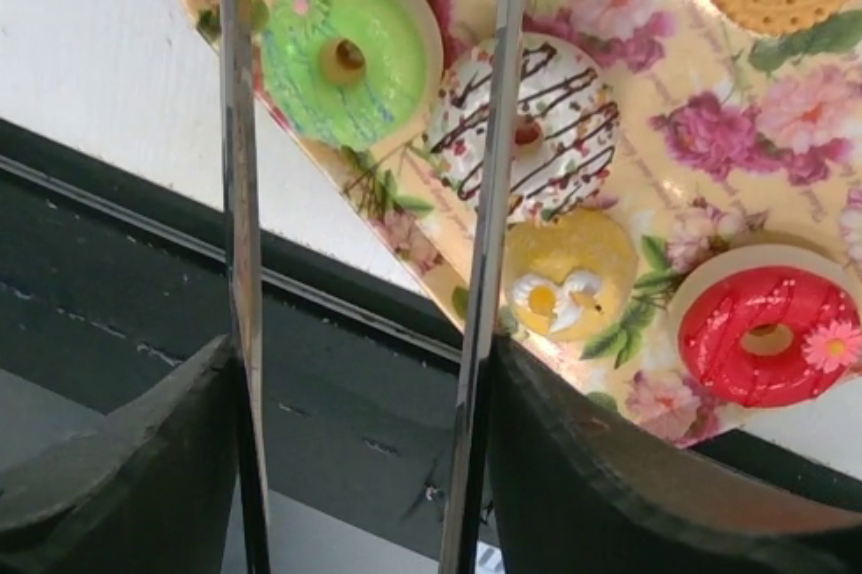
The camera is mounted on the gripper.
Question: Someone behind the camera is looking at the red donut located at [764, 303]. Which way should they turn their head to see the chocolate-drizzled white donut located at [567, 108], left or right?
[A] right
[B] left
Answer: [B] left

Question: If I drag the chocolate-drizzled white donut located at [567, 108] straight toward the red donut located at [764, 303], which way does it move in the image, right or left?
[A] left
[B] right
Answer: [B] right

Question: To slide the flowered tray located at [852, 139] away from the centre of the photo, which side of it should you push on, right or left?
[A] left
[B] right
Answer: [A] left

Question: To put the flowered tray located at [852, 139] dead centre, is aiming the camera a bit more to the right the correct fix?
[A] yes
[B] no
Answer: [A] yes

